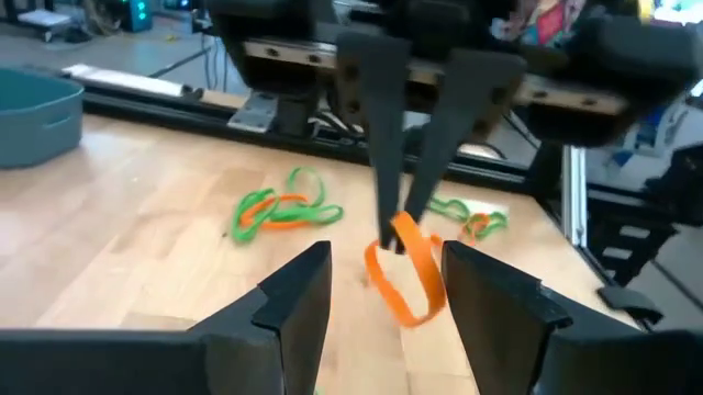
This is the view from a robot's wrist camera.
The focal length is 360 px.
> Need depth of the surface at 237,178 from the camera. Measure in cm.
39.8
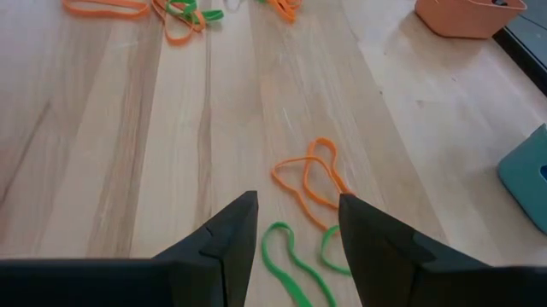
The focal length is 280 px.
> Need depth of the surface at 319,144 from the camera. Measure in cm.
24.6
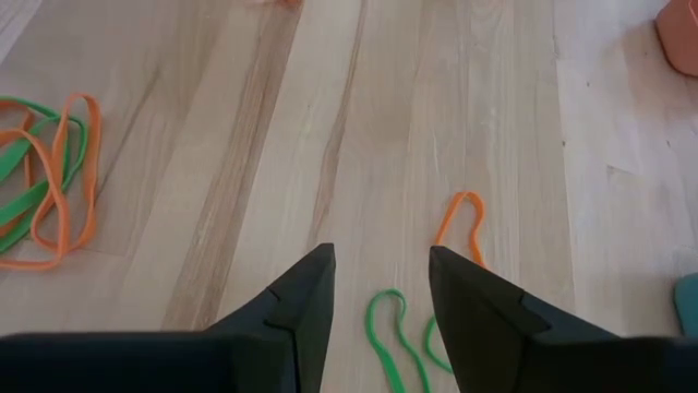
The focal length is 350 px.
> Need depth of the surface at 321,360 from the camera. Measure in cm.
8.9
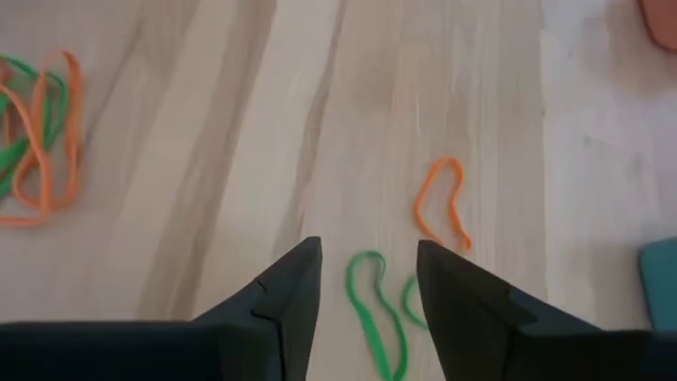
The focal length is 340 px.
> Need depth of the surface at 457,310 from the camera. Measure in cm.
7.8
